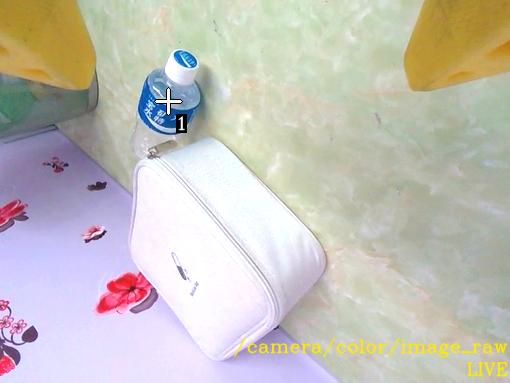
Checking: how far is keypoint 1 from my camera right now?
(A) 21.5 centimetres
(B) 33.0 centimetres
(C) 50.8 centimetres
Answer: (B) 33.0 centimetres
